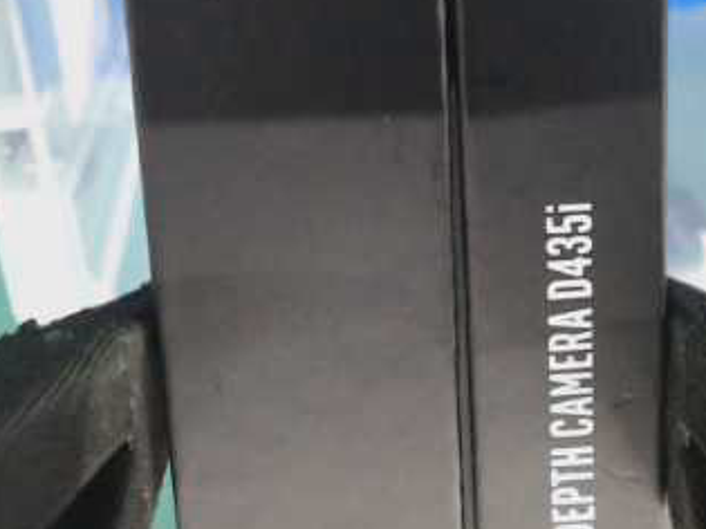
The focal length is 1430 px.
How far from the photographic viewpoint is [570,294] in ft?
0.493

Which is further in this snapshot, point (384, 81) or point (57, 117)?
point (57, 117)

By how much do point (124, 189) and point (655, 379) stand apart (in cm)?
20.1

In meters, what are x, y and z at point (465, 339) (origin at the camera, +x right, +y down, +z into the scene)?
(0.012, 0.008, 0.152)

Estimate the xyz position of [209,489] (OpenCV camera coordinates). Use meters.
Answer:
(-0.016, 0.025, 0.156)

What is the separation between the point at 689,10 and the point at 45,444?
1.089 feet

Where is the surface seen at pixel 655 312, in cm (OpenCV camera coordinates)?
(3.2, 0.5, 15.1)

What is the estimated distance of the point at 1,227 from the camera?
279mm

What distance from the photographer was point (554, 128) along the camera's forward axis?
5.73 inches

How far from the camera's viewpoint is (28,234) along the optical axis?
0.280 m

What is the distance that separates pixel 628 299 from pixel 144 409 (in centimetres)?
5.3

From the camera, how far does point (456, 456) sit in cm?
15.6

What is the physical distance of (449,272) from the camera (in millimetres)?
150

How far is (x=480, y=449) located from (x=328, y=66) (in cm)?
4.5

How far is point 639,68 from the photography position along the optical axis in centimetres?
14.4

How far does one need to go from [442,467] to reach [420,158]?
0.035 metres

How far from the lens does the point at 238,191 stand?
0.147m

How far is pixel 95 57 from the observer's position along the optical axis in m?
0.324

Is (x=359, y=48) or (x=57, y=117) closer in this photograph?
(x=359, y=48)
